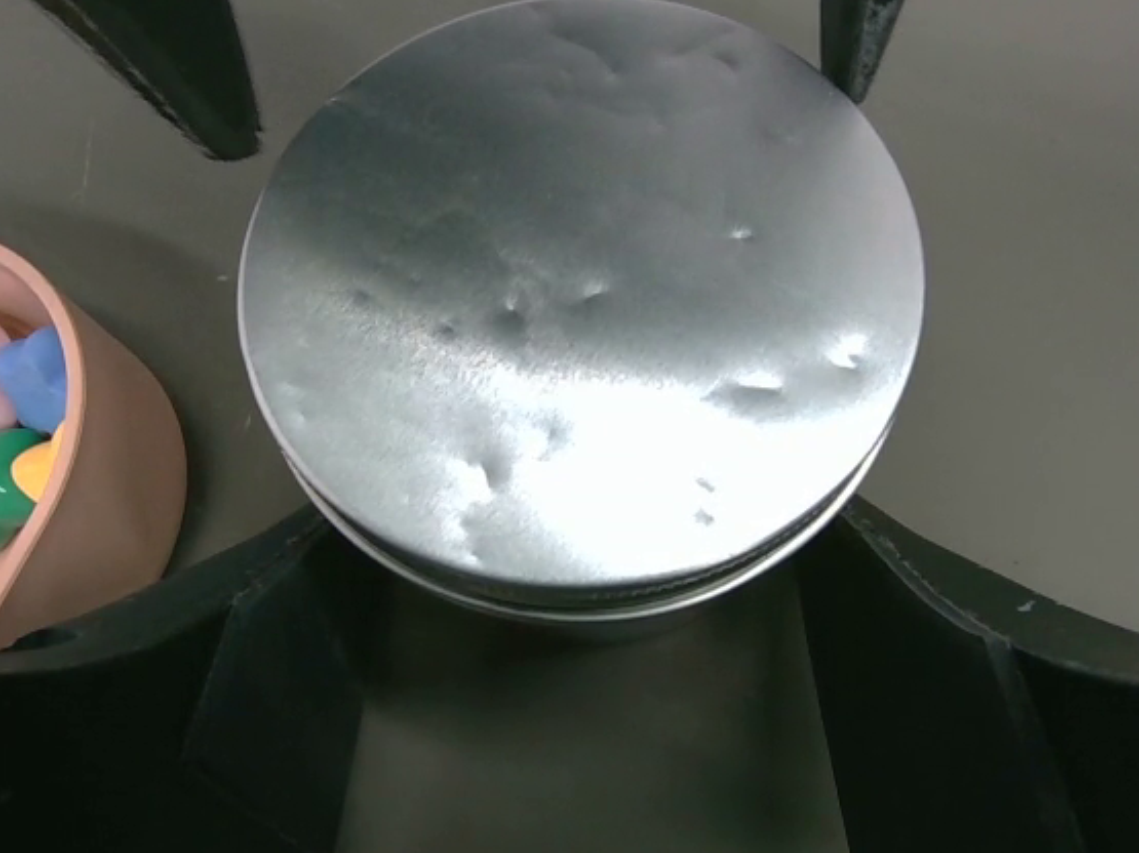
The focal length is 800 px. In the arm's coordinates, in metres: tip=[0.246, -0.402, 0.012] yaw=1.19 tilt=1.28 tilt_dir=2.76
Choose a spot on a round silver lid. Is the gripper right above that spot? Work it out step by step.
Round silver lid: pixel (581, 290)
Where the gripper would land: (590, 492)
Offset right in the image ≈ 0.000 m
Offset up in the image ≈ 0.004 m
Image right, in the arm's axes = (cos(yaw), sin(yaw)) = (cos(1.19), sin(1.19)) = (0.372, 0.928)
Image up, in the arm's axes = (-sin(yaw), cos(yaw)) = (-0.928, 0.372)
Move = offset right × image right + offset up × image up = 0.000 × (0.372, 0.928) + 0.004 × (-0.928, 0.372) = (-0.004, 0.001) m
Goal = tip + move = (0.246, -0.402) + (-0.004, 0.001) = (0.242, -0.401) m
Length of the move = √((-0.004)² + 0.001²) = 0.004 m
Lined up (within 0.02 m)? 0.004 < 0.02, so yes
